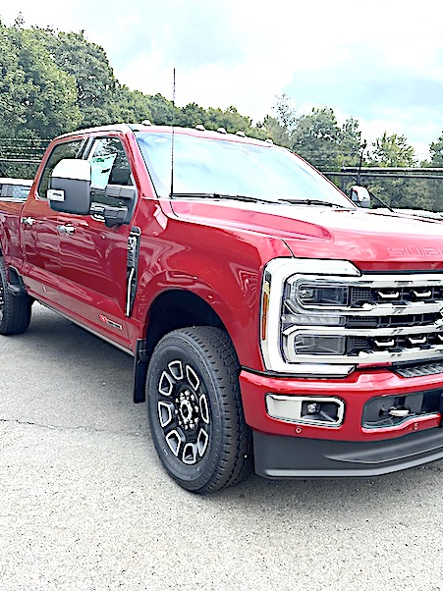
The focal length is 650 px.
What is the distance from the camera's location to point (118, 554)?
2864mm

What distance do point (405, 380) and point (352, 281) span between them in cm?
55

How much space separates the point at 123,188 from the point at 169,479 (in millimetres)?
1799

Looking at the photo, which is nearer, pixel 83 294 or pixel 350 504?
pixel 350 504

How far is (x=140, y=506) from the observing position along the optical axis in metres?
3.30

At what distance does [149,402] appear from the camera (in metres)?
3.73

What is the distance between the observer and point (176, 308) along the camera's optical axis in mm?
3748

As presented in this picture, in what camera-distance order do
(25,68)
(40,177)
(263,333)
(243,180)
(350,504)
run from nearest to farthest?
(263,333) → (350,504) → (243,180) → (40,177) → (25,68)

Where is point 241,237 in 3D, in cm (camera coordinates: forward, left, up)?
(305, -9, 27)

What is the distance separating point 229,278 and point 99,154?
2277mm

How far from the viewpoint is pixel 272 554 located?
2.90m

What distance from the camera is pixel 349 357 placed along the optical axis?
2.83 m

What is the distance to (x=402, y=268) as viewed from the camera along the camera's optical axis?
2873mm

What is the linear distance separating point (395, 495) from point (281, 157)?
8.81 feet

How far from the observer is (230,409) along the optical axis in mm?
3081

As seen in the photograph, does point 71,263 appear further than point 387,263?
Yes

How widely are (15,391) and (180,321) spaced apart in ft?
6.59

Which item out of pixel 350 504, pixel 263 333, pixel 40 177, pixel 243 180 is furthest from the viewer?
pixel 40 177

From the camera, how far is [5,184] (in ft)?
39.1

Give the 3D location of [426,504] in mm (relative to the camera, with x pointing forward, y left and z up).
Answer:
(3386, -1098, -1116)

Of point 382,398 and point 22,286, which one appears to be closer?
point 382,398

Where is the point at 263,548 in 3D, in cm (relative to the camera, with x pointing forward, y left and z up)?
(294, -19, -117)

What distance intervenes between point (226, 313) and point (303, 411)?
59cm
